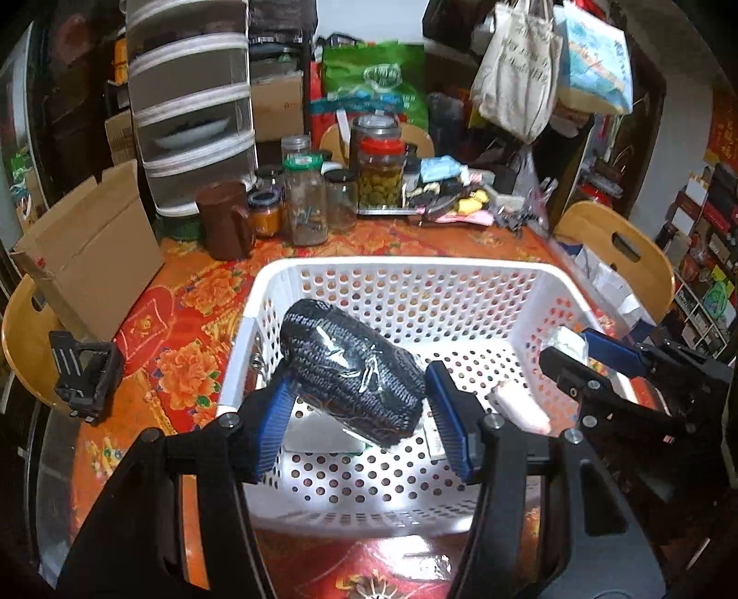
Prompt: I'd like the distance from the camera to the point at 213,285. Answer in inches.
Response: About 17.7 inches

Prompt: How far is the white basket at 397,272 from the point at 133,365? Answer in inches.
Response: About 16.1 inches

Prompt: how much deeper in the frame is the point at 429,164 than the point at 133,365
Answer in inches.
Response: About 13.2 inches

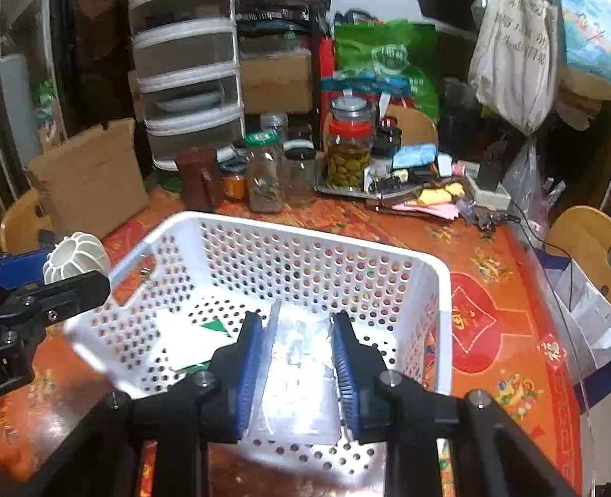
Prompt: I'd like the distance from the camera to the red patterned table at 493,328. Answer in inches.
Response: About 13.8 inches

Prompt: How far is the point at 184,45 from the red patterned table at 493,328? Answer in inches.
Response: About 29.7 inches

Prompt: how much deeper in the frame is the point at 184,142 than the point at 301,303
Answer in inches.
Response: About 9.5 inches

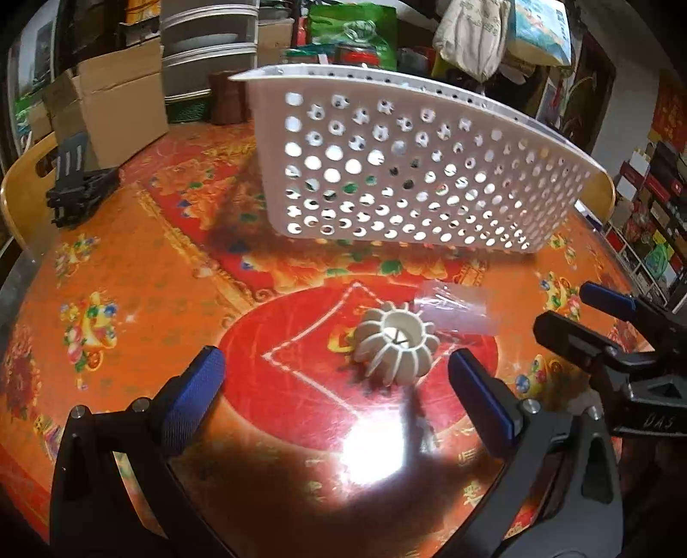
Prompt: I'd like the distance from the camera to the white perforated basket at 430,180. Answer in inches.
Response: About 6.7 inches

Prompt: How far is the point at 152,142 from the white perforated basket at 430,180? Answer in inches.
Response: About 22.8 inches

